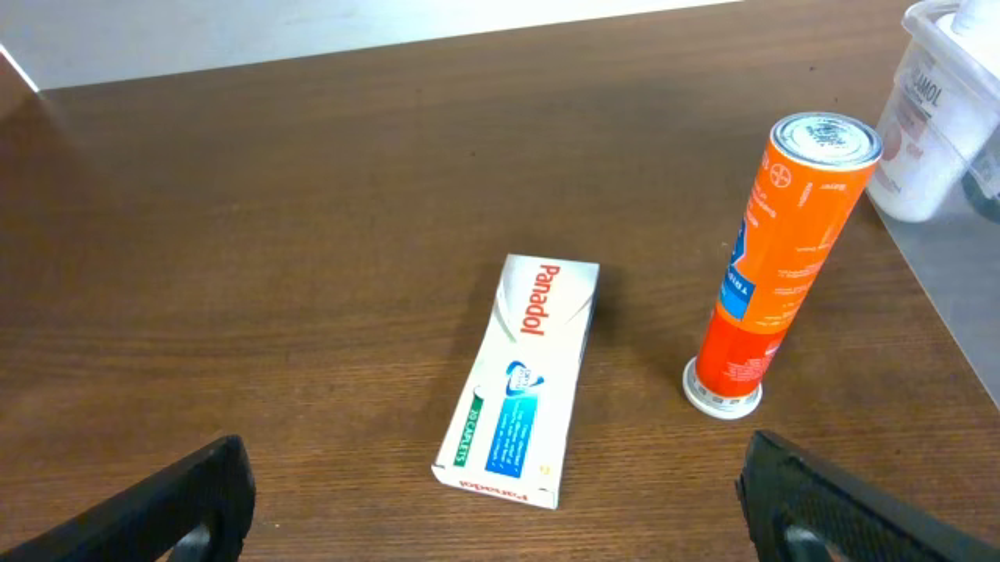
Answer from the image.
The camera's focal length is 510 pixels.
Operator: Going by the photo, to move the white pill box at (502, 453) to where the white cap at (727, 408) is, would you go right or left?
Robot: right
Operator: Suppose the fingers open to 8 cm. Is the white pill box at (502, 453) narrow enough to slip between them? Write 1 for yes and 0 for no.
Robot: 1
